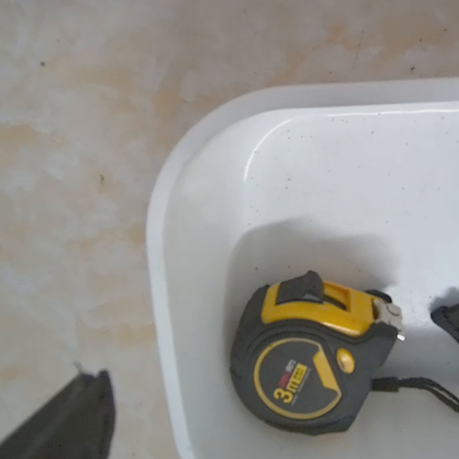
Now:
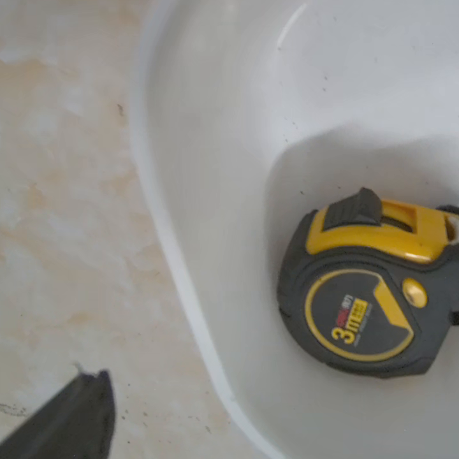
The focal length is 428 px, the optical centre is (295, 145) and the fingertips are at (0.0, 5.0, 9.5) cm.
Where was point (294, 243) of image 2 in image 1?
[249, 312]
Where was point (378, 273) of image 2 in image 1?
[318, 342]
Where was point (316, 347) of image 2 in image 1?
[258, 405]
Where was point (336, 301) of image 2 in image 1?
[282, 365]
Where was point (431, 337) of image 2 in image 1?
[355, 399]
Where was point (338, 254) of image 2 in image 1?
[287, 325]
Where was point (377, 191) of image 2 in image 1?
[320, 274]
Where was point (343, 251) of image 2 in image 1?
[291, 322]
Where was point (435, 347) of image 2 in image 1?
[356, 408]
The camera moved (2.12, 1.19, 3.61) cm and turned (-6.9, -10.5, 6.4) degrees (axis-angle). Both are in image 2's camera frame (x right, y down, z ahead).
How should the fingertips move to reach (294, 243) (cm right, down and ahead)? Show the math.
Same point in image 1: (249, 312)
Lens distortion: small
Corrected for the turn = (249, 312) rotated by (6.9, 10.5, -6.4) degrees = (343, 255)
Shift in x = 343 - 294 = 49 px
Pixels from centre = 343 - 295 = 48 px
Depth = (focal length * move right - pixels from centre * move ahead) / shift = (428 * 2.12 - 48 * 3.61) / 49 = (907.36 - 173.28) / 49 = 734.08 / 49 = 15.0 cm
Right of the camera ≈ 0.0 cm
Down from the camera ≈ 3.2 cm
Offset = (right, down, depth) - fingertips = (0.0, 3.2, 15.0) - (0.0, 5.0, 9.5) = (0.0, -1.8, 5.5) cm
If I closed now, would that point be between the fingertips? no
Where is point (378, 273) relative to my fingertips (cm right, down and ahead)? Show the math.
Same point in image 1: (318, 342)
Lens distortion: small
Corrected for the turn = (318, 342) rotated by (6.9, 10.5, -6.4) degrees = (414, 280)
Shift in x = 414 - 378 = 36 px
Pixels from centre = 414 - 295 = 119 px
Depth = (focal length * move right - pixels from centre * move ahead) / shift = (428 * 2.12 - 119 * 3.61) / 36 = (907.36 - 429.59) / 36 = 477.77 / 36 = 13.3 cm
Right of the camera ≈ 2.5 cm
Down from the camera ≈ 3.7 cm
Offset = (right, down, depth) - fingertips = (2.5, 3.7, 13.3) - (0.0, 5.0, 9.5) = (2.5, -1.3, 3.8) cm
If I closed now, would that point be between the fingertips? no
